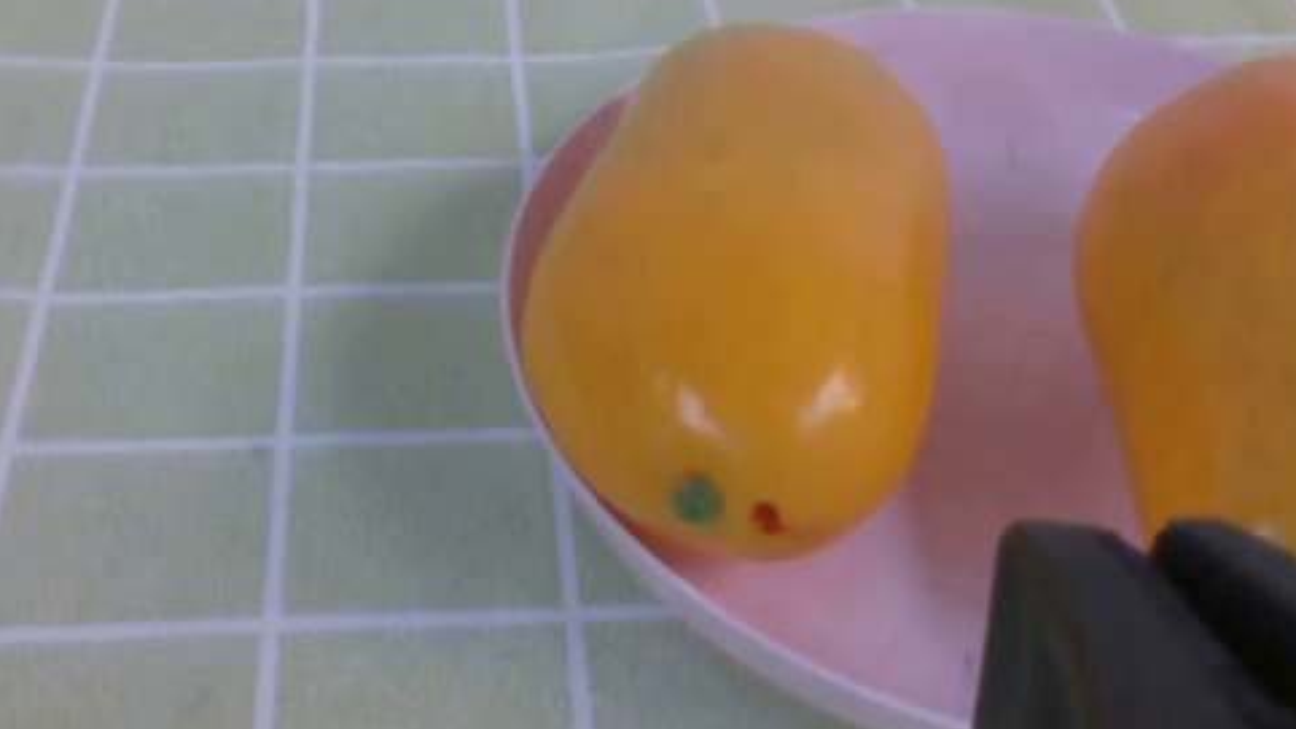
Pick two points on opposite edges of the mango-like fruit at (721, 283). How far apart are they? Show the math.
Physical span ≈ 6.2 cm
Opposite edges: (542, 248), (940, 327)
Span in the image = sqrt((940 - 542)^2 + (327 - 248)^2) = 406 px
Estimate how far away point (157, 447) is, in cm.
28.5
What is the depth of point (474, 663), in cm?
25.2
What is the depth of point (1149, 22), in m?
0.388
